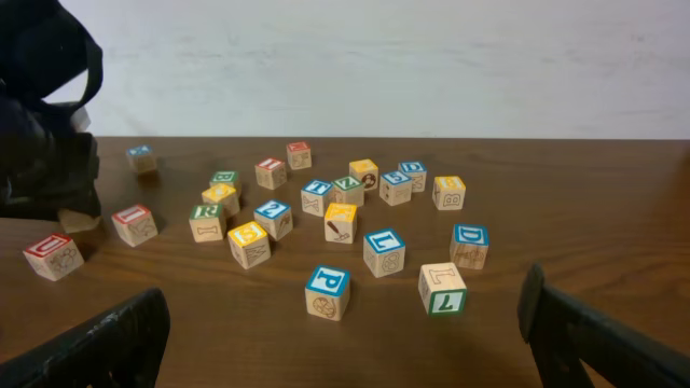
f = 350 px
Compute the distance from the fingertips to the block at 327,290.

About 19 cm

